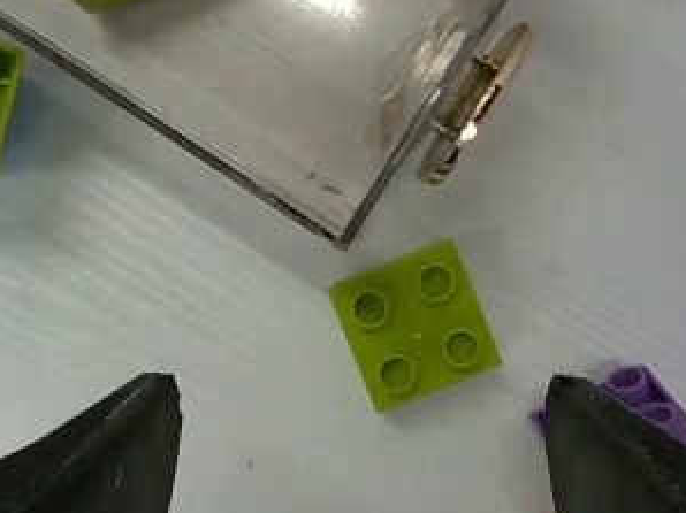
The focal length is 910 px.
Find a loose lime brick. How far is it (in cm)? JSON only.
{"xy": [417, 327], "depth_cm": 20.7}
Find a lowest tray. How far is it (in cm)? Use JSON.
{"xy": [323, 65], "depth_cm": 22.5}
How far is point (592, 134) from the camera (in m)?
0.23
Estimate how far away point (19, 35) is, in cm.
22.3
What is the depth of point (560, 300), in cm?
22.7
